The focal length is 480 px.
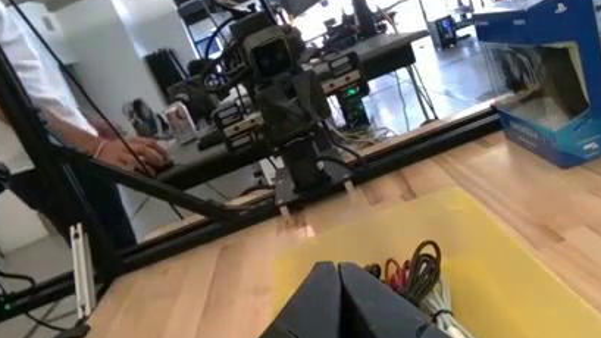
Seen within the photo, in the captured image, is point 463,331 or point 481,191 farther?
point 481,191

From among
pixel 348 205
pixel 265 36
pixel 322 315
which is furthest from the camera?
pixel 348 205

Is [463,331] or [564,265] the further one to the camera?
[564,265]

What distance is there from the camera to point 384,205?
0.643 m

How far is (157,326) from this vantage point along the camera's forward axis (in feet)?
1.824

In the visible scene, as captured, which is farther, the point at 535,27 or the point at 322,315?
the point at 535,27

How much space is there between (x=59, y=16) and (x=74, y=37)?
0.247m

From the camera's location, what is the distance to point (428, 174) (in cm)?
68.6

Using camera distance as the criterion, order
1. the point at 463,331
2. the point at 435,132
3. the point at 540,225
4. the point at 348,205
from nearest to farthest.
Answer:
the point at 463,331 < the point at 540,225 < the point at 348,205 < the point at 435,132

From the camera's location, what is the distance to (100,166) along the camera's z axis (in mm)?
728

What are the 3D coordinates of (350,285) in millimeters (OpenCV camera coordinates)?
(10, 22, 89)

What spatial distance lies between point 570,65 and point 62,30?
5.650 m

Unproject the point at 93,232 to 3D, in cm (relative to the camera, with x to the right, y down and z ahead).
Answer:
(-33.5, 10.4, 75.5)

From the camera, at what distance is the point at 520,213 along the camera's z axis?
0.490 meters

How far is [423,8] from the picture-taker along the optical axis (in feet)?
17.543

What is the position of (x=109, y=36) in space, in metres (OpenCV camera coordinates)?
(-2.107, -1.461, 5.287)

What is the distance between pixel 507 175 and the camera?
582 millimetres

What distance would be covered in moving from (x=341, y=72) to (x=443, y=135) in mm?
282

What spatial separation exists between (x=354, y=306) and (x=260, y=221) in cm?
69.0

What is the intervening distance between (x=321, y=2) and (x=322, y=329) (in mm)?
1150

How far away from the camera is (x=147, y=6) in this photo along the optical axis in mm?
5338

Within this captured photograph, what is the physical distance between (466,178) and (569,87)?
0.525 ft

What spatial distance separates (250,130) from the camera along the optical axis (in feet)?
1.874
